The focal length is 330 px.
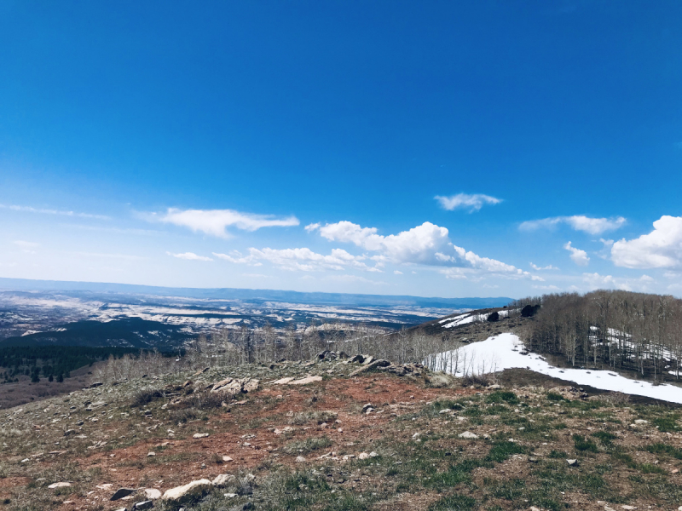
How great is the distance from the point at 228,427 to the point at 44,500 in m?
10.3

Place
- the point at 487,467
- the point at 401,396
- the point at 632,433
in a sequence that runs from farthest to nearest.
1. the point at 401,396
2. the point at 632,433
3. the point at 487,467

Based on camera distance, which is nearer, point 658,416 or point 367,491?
point 367,491

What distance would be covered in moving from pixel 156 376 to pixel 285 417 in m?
32.7

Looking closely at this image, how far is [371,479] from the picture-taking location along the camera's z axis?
39.0 feet

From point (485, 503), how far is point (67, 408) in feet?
129

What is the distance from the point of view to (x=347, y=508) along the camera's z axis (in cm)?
977

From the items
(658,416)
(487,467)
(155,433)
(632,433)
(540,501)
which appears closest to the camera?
(540,501)

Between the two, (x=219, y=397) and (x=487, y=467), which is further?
(x=219, y=397)

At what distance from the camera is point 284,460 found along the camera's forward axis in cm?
1482

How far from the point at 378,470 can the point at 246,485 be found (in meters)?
4.82

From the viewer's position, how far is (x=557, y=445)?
13.5 m

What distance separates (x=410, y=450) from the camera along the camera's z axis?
47.2ft

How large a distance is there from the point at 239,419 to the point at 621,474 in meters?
21.1

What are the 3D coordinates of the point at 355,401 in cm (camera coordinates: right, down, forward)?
(118, 1159, 2608)

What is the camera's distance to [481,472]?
11.7 meters

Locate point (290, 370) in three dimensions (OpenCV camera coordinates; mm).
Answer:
(-6549, 14913, 42469)

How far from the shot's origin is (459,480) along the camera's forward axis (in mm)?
11117

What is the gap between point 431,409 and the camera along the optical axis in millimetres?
20500

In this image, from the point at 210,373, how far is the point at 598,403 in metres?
40.2

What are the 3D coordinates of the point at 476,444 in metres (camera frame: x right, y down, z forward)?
(5.85, 8.18, 14.24)

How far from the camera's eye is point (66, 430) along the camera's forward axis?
23469 mm

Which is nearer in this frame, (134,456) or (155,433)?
(134,456)
